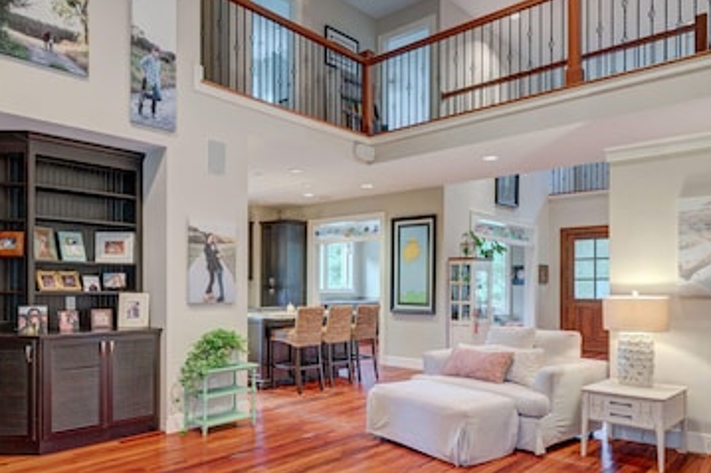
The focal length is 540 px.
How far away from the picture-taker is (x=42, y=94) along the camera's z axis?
12.4 ft

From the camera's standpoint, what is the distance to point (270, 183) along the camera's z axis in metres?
7.45

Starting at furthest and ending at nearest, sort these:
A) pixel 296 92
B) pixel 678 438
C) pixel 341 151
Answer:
pixel 296 92 > pixel 341 151 > pixel 678 438

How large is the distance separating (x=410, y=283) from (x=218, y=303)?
3952mm

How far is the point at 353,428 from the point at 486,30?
21.1ft

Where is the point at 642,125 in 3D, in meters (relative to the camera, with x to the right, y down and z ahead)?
(2.35, -0.88, 4.76)

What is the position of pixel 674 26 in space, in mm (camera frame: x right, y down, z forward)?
(4602, -2982, 8602)

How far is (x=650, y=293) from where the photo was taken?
4.30 m

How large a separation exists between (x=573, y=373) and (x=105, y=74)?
4.22m

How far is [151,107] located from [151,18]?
0.71 meters

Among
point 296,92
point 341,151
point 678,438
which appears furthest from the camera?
point 296,92

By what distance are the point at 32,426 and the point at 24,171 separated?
1932 millimetres

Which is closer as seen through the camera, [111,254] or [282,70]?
[111,254]

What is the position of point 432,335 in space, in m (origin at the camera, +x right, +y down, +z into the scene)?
(1.10, 1.46, 7.82)

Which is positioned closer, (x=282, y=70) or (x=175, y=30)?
(x=175, y=30)

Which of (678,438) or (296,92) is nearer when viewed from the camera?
(678,438)

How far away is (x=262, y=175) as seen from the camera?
22.7 ft

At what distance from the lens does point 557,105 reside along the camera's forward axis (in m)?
4.90

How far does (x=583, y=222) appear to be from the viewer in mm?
9703

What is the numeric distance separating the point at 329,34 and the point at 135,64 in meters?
4.16

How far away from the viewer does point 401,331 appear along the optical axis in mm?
8159

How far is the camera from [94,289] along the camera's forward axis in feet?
14.6

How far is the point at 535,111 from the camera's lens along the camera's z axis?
5.05 meters
